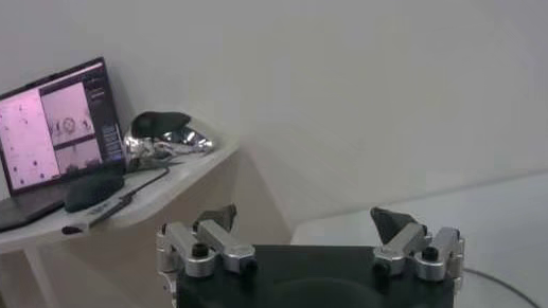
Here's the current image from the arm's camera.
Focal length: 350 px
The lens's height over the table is 0.31 m.
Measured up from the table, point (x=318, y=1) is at 0.41 m.
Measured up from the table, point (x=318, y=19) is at 0.38 m.
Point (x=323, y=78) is 0.27 m above the table.
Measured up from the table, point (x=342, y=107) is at 0.21 m.
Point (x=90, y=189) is 0.23 m above the table.
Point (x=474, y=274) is 0.00 m above the table.
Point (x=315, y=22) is 0.38 m above the table.
